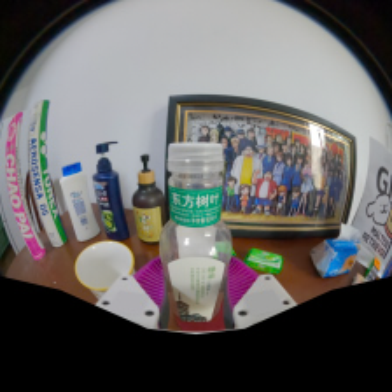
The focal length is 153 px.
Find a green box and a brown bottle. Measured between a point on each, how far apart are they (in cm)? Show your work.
Green box: at (263, 259), depth ≈ 26.9 cm
Brown bottle: at (149, 207), depth ≈ 29.5 cm
Difference in the image plane ≈ 25.3 cm
Depth difference = 29.5 − 26.9 = 2.6 cm
Total distance = √(difference in the image plane² + depth difference²) = √(25.3² + 2.6²) = 25.4 cm
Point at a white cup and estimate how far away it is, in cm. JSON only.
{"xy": [104, 265], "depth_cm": 19.3}
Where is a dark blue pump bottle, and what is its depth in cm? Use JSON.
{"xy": [109, 193], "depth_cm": 28.6}
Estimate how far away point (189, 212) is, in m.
0.092
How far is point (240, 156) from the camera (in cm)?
33.5
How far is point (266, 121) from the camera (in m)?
0.309
